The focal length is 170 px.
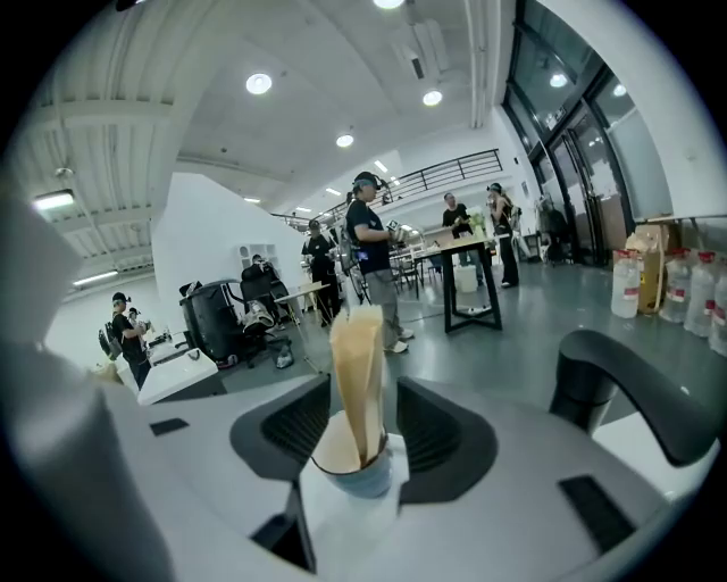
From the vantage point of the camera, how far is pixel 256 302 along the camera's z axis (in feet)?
6.443

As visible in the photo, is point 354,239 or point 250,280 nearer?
point 354,239

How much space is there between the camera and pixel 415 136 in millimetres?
4665

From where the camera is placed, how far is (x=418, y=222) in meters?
5.671

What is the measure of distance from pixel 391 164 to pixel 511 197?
4.909 metres

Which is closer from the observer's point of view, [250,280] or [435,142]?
[250,280]

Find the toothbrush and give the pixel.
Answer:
(359, 375)

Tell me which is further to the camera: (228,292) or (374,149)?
(374,149)

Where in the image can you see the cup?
[361,466]

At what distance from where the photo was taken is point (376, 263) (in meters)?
1.239

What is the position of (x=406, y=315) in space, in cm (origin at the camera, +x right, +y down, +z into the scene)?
(53.1, 31.0, 225.2)

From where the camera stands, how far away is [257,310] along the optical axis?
1.866 m

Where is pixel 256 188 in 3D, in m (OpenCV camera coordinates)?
(-5.068, -4.792, 6.347)

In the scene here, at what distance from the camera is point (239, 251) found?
2990 millimetres

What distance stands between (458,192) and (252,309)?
6.134 m

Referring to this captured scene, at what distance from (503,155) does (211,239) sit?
25.662 ft

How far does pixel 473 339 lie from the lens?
3.990 feet

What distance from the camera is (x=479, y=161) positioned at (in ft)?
13.663

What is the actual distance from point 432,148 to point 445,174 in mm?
1150
